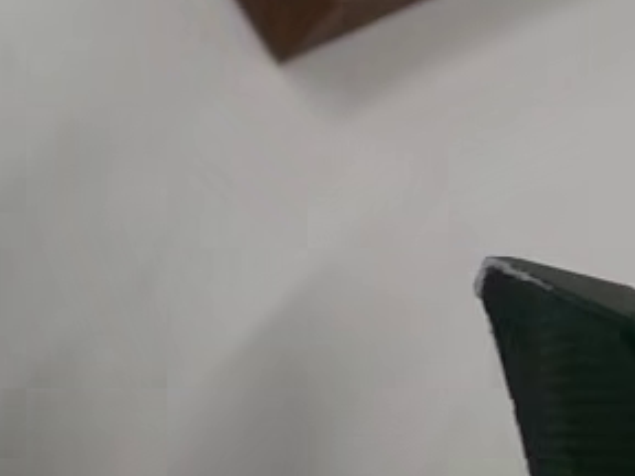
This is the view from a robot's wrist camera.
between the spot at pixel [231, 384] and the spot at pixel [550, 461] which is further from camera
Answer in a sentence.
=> Of the spot at pixel [231, 384] and the spot at pixel [550, 461], the more remote from the camera is the spot at pixel [231, 384].
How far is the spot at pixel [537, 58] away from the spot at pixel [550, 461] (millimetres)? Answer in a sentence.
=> As the crow flies, the spot at pixel [537, 58] to the spot at pixel [550, 461] is 122 mm.
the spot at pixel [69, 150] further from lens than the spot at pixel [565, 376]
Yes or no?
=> Yes
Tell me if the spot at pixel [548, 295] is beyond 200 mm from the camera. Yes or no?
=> No
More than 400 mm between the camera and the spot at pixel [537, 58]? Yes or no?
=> No
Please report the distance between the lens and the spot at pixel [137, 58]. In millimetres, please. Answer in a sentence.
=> From where the picture was taken, the spot at pixel [137, 58] is about 146 mm away.
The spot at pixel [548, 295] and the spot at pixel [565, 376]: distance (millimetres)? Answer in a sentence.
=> The distance of the spot at pixel [548, 295] from the spot at pixel [565, 376] is about 9 mm.
